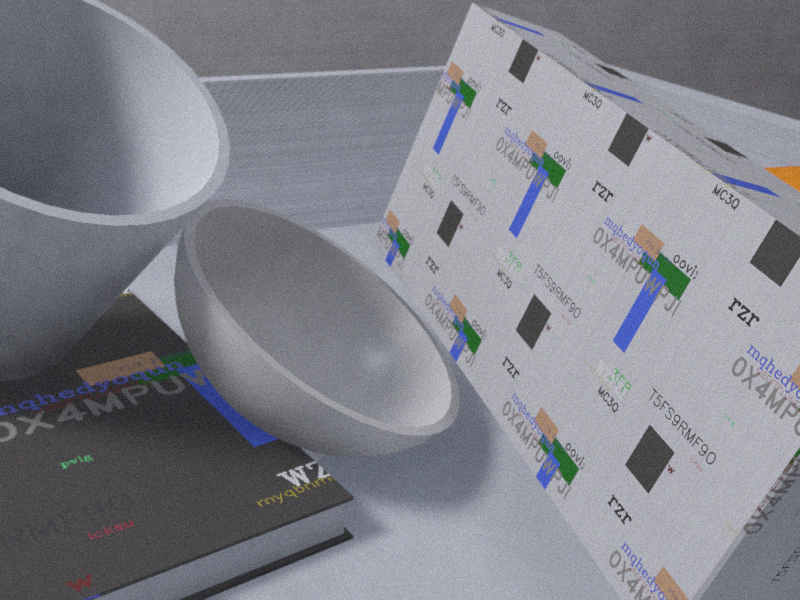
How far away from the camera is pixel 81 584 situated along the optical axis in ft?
0.657

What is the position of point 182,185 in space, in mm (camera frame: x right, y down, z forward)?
(-59, -31, 255)

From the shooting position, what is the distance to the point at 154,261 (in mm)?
406

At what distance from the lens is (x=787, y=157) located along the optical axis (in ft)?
1.167

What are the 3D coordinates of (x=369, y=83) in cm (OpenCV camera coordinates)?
(-1.4, -9.9, 43.1)

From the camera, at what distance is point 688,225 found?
0.649 ft

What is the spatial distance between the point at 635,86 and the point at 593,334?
0.082 meters

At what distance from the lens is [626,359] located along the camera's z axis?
8.20 inches

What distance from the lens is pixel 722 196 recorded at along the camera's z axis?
7.52 inches

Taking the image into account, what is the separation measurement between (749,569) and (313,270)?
0.533ft

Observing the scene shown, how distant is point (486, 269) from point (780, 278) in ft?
0.310

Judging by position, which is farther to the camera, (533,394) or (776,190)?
(533,394)

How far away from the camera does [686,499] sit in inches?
7.45

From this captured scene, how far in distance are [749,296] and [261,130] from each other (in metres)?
0.280

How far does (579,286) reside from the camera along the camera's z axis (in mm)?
225

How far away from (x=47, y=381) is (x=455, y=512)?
12.7 cm

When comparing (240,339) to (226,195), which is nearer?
(240,339)

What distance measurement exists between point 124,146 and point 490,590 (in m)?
0.159

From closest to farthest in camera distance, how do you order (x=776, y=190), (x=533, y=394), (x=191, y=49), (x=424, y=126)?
(x=776, y=190) → (x=533, y=394) → (x=424, y=126) → (x=191, y=49)

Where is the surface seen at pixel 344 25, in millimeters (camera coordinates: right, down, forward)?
(-44, -220, 758)

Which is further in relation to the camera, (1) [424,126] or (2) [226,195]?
(2) [226,195]

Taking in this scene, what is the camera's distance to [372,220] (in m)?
0.458

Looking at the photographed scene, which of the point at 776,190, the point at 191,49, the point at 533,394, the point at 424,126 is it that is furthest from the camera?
the point at 191,49
